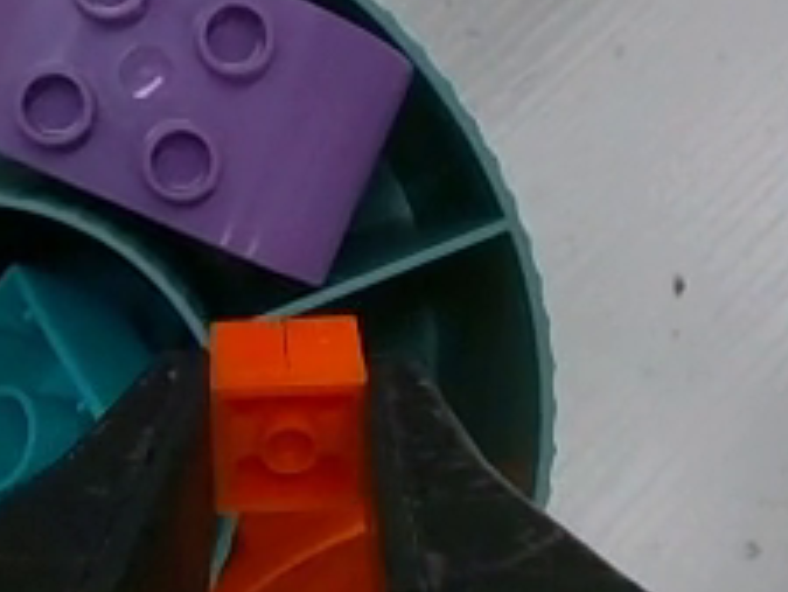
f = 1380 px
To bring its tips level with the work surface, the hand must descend 0.12 m.
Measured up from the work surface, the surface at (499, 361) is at 0.08 m.
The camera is 0.27 m above the work surface.
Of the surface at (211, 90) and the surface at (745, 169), the surface at (211, 90) is higher.
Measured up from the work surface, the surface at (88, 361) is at 0.11 m.
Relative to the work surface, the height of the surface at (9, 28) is 0.11 m.
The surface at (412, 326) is 0.06 m above the work surface.
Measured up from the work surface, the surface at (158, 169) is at 0.11 m.
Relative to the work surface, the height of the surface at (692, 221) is 0.00 m.
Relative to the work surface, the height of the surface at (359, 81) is 0.10 m.
